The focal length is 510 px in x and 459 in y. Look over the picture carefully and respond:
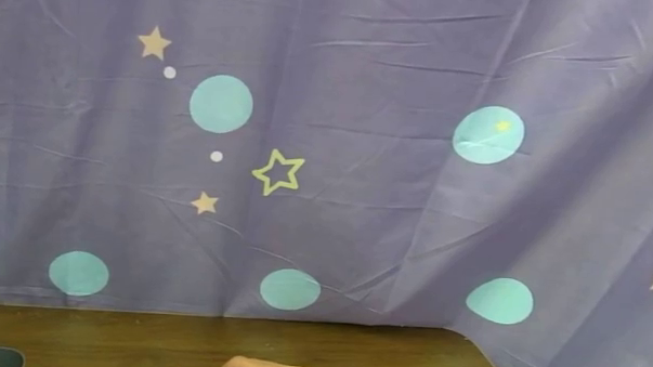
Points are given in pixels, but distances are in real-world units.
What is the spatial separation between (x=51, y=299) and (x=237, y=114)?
1.312 feet

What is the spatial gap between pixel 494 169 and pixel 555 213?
0.354ft

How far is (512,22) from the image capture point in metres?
0.637

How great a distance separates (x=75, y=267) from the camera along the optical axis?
64.1 cm

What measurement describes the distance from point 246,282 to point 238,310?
64 mm

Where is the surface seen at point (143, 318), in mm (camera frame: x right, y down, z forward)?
(-258, 219, 695)

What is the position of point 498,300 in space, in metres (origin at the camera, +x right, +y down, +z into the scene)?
(0.239, 0.190, 0.824)

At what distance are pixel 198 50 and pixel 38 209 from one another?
295 millimetres

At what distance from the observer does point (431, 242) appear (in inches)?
28.96

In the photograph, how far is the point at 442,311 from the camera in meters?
0.830

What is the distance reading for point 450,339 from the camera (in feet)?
2.865

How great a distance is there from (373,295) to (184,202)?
0.320 m

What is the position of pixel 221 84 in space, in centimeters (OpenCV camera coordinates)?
(-11.4, -12.4, 57.5)

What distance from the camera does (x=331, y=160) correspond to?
650mm

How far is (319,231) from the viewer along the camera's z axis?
698 millimetres

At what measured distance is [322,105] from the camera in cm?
60.8

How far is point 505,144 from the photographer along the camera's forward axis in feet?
2.240
